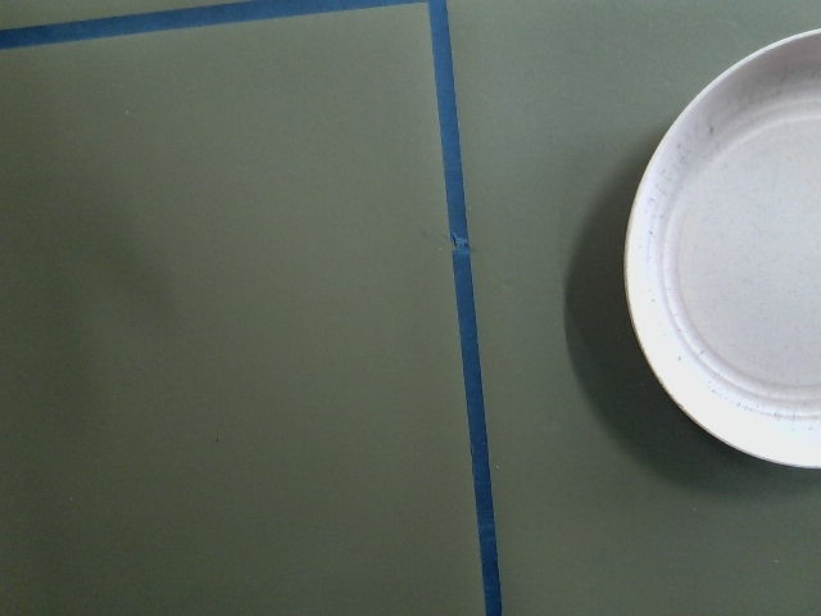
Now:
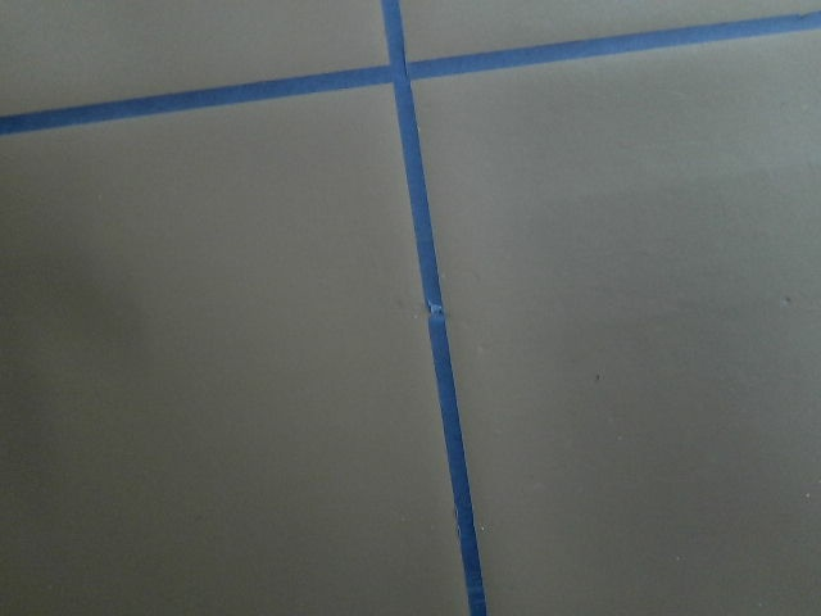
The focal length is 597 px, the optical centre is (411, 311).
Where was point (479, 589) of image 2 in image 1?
[490, 528]
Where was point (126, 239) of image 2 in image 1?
[151, 157]
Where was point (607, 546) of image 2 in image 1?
[624, 493]
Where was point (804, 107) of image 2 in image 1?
out of view
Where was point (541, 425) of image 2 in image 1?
[564, 367]
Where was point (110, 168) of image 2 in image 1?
[137, 83]
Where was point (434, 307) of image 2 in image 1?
[459, 240]
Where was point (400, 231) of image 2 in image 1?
[428, 160]
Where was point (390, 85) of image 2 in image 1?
[425, 4]
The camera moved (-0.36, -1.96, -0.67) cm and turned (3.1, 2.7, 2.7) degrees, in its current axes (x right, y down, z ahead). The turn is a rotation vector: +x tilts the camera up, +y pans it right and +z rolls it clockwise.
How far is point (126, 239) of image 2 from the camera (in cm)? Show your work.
Same point in image 1: (151, 157)
Lens distortion: small
Without the rotation = (151, 157) rotated by (-3.1, -2.7, -2.7) degrees = (114, 201)
Parallax in y = 201 - 239 = -38 px
Pixels from centre = 201 - 311 = -110 px
Depth = (focal length · move down - pixels from centre · move ahead) / parallax = (597 · (-1.96) - (-110) · (-0.67)) / (-38) = (-1170.12 - 73.7) / (-38) = -1243.82 / (-38) = 32.7 cm
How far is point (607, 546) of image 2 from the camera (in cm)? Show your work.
Same point in image 1: (624, 493)
Lens distortion: small
Without the rotation = (624, 493) rotated by (-3.1, -2.7, -2.7) degrees = (605, 516)
Parallax in y = 516 - 546 = -30 px
Pixels from centre = 516 - 311 = 205 px
Depth = (focal length · move down - pixels from centre · move ahead) / parallax = (597 · (-1.96) - 205 · (-0.67)) / (-30) = (-1170.12 - (-137.35)) / (-30) = -1032.77 / (-30) = 34.4 cm
